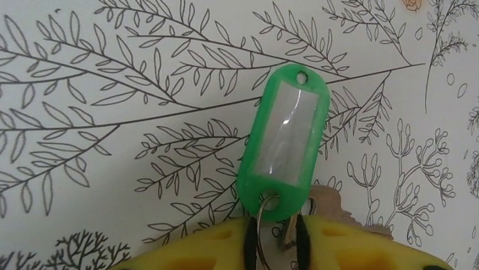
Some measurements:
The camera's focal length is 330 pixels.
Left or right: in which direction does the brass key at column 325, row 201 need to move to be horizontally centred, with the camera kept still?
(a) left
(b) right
(a) left
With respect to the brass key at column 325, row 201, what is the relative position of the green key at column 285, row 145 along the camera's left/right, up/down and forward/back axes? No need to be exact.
1 cm left, 2 cm up, 1 cm back
